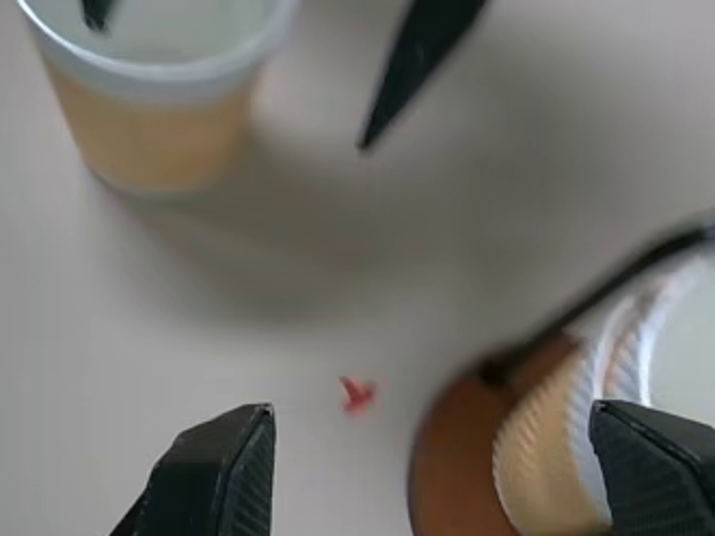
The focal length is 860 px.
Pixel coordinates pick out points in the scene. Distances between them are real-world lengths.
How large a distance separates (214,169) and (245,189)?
13mm

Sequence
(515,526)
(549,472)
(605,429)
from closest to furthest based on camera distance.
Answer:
(605,429) → (549,472) → (515,526)

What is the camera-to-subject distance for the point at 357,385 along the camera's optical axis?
0.943ft

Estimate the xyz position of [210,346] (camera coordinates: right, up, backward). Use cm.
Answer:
(-4.9, -2.6, -28.1)

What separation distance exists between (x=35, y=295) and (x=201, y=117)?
0.082 meters

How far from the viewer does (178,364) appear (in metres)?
0.276

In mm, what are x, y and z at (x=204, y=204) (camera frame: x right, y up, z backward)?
(-53, 22, -297)

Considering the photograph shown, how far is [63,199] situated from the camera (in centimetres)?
28.7

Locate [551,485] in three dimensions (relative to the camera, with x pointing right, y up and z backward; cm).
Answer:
(5.1, -5.7, -22.1)

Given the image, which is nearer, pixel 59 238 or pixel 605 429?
pixel 605 429

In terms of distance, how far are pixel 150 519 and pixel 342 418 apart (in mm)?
213

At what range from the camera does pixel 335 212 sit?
307mm

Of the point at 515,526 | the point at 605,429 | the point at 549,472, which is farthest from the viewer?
the point at 515,526

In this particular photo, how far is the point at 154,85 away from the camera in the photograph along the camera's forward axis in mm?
226

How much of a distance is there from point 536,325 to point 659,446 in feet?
0.748

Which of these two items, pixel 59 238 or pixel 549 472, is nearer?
pixel 549 472

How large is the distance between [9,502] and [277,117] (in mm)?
159

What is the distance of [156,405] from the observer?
10.62 inches

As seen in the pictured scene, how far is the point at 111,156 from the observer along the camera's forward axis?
0.274 m

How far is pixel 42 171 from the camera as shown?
28.8 centimetres

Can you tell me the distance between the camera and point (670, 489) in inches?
3.15

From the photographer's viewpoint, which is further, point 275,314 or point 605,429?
point 275,314
